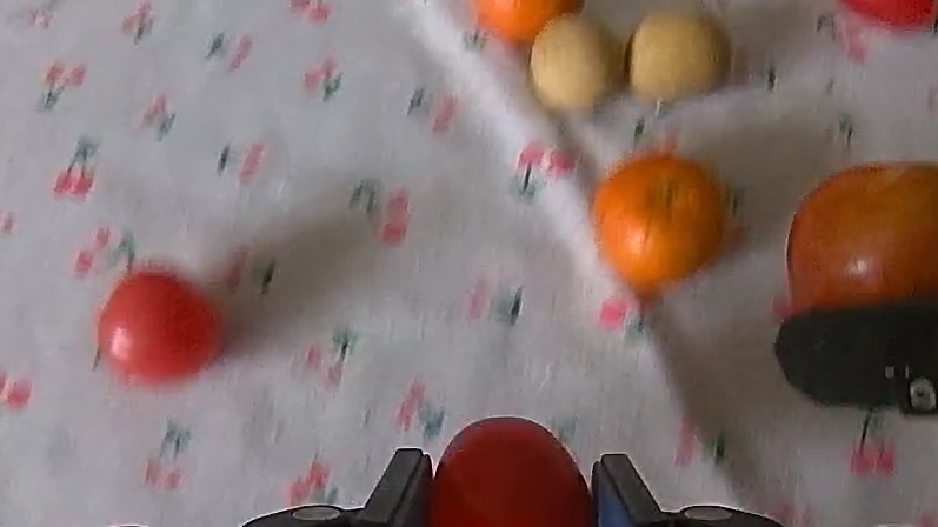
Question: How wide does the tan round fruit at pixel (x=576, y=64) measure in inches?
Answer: ~0.9 inches

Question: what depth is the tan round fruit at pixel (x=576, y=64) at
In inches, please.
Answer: ~8.6 inches

